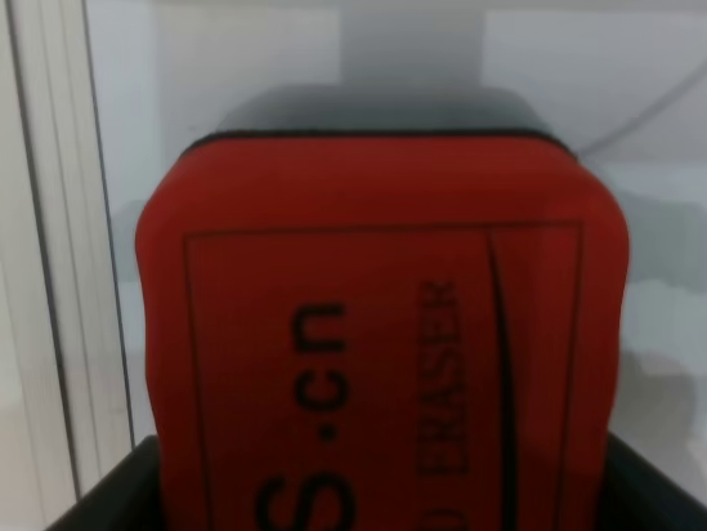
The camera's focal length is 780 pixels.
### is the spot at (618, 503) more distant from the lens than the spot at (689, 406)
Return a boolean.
False

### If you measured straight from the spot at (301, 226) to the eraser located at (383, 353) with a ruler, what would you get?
Around 1.7cm.

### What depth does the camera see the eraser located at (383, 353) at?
Around 8.9cm.

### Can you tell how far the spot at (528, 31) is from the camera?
Around 10.7cm.

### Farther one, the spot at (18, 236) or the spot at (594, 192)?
The spot at (18, 236).

